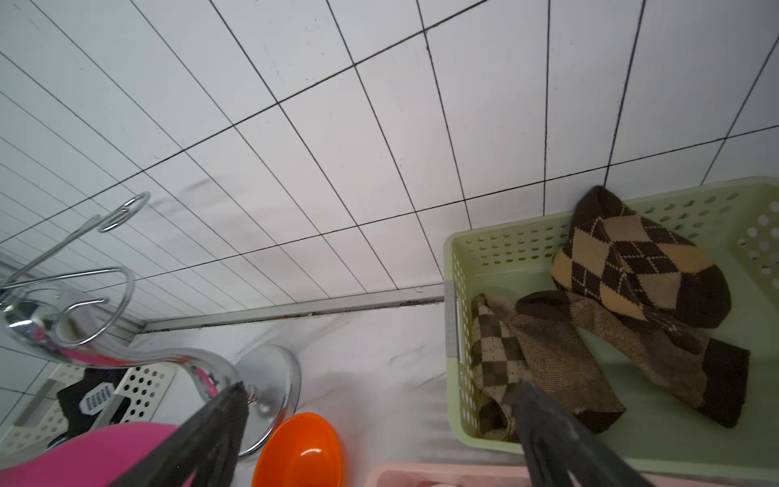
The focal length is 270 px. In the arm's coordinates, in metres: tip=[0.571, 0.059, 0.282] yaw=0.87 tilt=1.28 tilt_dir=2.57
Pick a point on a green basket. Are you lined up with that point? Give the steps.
Green basket: pixel (506, 252)
Spot straight below the gripper: (467, 474)
Offset right in the image ~ 0.091 m
Offset up in the image ~ 0.210 m
Image right, in the arm's axes = (cos(yaw), sin(yaw)) = (cos(0.87), sin(0.87)) = (0.645, 0.764)
Image up, in the arm's axes = (-sin(yaw), cos(yaw)) = (-0.764, 0.645)
Move = offset right * image right + offset up * image up = 0.091 * (0.645, 0.764) + 0.210 * (-0.764, 0.645) = (-0.102, 0.205) m
Goal = tip + move = (0.571, 0.059) + (-0.102, 0.205) = (0.469, 0.264) m
Distance to move = sqrt((-0.102)**2 + 0.205**2) = 0.229 m
Lined up (within 0.02 m)? 0.229 >= 0.02, so no
